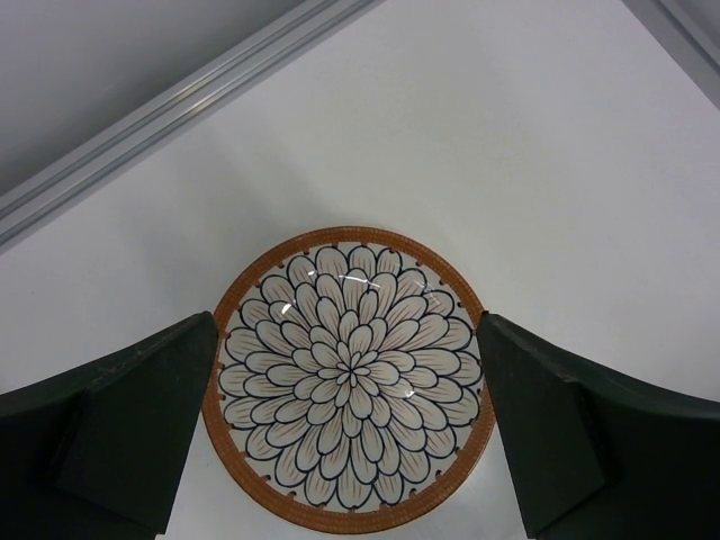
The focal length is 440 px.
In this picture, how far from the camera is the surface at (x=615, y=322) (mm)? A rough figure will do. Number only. 343
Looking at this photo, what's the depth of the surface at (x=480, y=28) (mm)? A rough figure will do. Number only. 385
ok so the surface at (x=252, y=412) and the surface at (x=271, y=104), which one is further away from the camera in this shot surface at (x=271, y=104)
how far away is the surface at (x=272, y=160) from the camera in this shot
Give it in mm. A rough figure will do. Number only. 356
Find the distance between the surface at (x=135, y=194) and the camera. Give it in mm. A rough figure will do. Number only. 348
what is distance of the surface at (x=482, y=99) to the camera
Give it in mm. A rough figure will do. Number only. 372
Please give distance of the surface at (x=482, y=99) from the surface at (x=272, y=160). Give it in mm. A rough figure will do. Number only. 183
